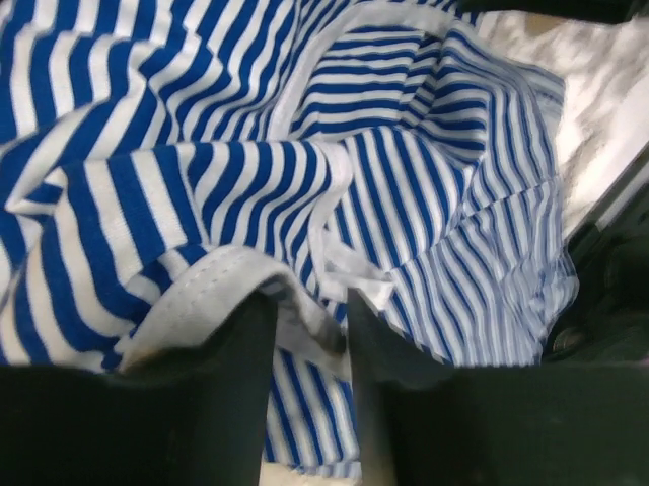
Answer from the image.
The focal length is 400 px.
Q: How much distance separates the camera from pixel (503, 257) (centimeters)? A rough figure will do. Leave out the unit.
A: 22
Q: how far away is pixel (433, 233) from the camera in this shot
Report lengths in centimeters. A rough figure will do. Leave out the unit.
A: 19
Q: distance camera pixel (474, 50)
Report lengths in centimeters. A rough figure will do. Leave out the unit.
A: 22
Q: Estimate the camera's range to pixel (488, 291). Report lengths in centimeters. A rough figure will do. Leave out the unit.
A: 22
